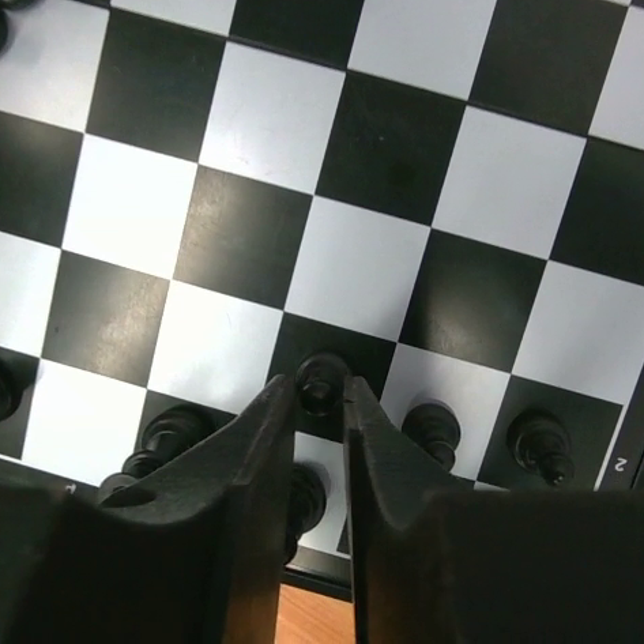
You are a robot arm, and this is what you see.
(1) How far does the hand need to go straight ahead to be even with the board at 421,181? Give it in meters. A rough figure will do. Tell me briefly.
Solution: 0.04 metres along the approach axis.
(2) Looking at the image, does the black pawn at 537,436 sit to the right of the end effector?
Solution: yep
(3) Please check if the fingers are aligned to the board within 0.03 metres.
Solution: nope
